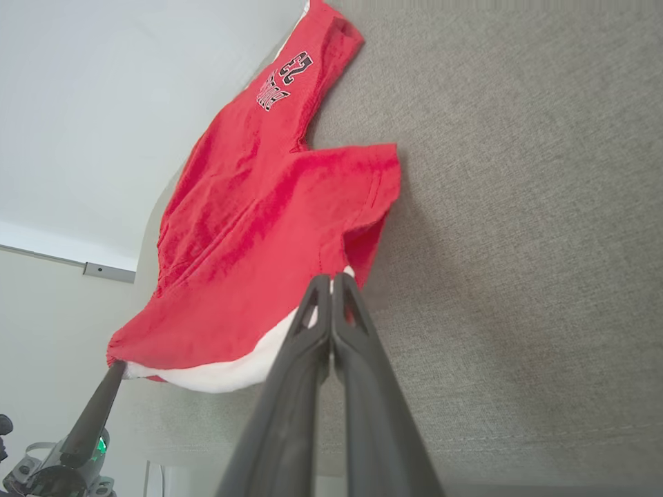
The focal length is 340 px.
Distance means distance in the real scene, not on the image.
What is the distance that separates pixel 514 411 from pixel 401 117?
187 mm

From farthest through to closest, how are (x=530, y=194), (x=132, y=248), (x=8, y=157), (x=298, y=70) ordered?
(x=132, y=248)
(x=8, y=157)
(x=298, y=70)
(x=530, y=194)

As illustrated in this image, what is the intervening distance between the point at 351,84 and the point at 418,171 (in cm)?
11.7

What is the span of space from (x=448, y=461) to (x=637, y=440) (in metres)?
0.08

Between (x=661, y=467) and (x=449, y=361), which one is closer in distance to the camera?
(x=661, y=467)

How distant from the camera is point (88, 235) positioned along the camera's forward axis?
106.7 cm

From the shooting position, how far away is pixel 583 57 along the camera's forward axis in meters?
0.16

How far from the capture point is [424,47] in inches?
9.31

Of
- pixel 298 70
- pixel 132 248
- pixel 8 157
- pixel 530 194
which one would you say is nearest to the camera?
pixel 530 194

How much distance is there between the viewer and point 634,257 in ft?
0.42

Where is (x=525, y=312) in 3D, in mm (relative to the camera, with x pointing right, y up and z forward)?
(90, -29, 150)

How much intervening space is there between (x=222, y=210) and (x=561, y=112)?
293 millimetres

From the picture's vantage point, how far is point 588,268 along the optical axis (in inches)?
5.43

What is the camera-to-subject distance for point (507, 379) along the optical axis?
0.15m

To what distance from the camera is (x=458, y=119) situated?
0.657 ft

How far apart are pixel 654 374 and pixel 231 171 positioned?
13.98 inches

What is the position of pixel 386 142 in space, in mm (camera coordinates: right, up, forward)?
(38, 72, 234)

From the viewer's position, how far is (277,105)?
0.34 m

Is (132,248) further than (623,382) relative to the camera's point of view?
Yes

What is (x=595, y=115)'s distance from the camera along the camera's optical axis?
0.15 metres

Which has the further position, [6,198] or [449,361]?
[6,198]

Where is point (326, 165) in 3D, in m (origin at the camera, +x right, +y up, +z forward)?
(-0.003, 0.060, 0.249)

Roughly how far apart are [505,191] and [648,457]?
0.412 feet
